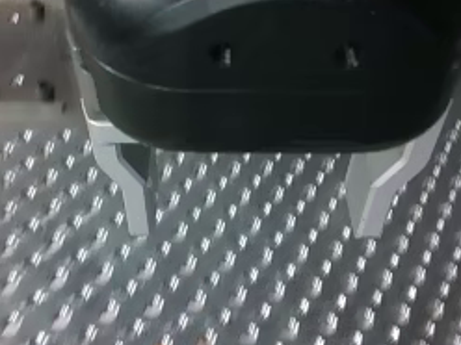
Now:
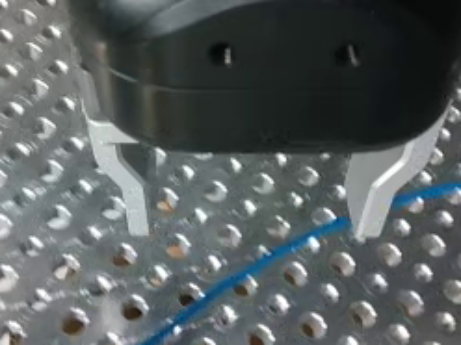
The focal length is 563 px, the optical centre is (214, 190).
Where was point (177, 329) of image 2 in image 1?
out of view
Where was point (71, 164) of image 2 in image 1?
[178, 344]
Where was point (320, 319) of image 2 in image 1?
out of view
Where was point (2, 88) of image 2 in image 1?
[117, 270]
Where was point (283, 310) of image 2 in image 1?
out of view
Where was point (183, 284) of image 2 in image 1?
out of view
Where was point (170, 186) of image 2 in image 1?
out of view
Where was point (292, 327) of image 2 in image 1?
out of view
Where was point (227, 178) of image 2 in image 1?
out of view
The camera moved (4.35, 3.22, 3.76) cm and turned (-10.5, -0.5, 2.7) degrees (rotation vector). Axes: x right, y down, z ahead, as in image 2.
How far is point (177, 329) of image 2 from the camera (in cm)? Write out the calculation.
Same point in image 1: out of view, so can't triangulate
Depth ≈ 19.2 cm
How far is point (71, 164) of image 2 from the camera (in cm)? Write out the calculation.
Same point in image 1: (178, 344)
Lens distortion: small
With the camera's turn undone = (178, 344) rotated by (10.5, 0.5, -2.7) degrees = (189, 239)
Disparity in x = 189 − 71 = 118 px
Pixels from centre = 189 − 214 = -25 px
Depth = (focal length × move right − pixels from centre × move ahead) ÷ disparity = (563 × 4.35 − (-25) × 3.76) ÷ 118 = (2449.05 − (-94)) ÷ 118 = 2543.05 ÷ 118 = 21.6 cm
